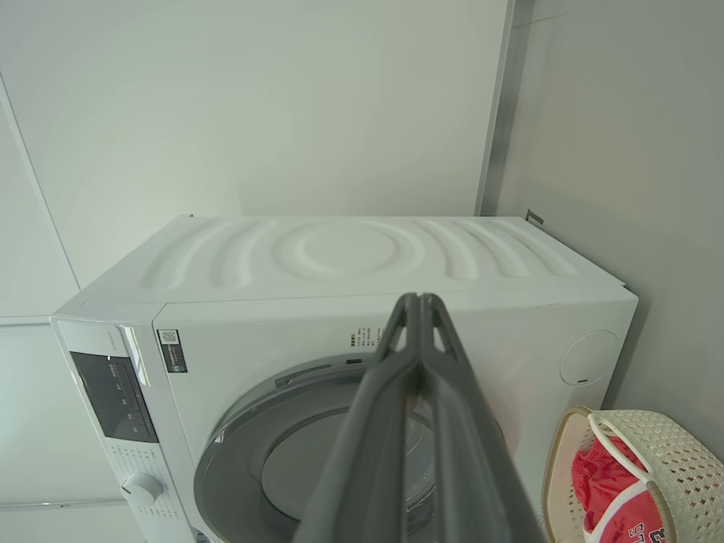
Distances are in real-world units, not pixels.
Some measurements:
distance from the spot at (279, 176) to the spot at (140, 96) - 0.288 meters
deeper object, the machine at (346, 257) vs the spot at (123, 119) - the spot at (123, 119)
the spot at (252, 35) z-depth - 0.705 meters
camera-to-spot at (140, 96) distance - 0.744 meters
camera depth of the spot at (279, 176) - 0.822 meters
